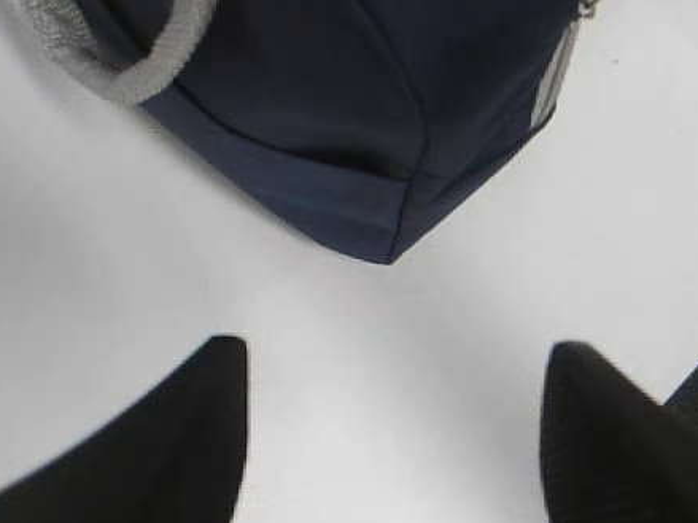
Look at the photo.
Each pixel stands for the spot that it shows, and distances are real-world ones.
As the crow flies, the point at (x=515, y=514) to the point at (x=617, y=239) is 0.116 metres.
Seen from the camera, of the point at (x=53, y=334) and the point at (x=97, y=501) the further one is the point at (x=53, y=334).
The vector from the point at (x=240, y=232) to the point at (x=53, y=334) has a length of 0.070 metres.
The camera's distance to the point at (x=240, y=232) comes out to 0.287 metres.
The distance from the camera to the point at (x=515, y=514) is 0.293 metres.
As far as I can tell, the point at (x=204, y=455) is 0.097 metres from the camera.
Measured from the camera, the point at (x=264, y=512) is 0.277 metres away.
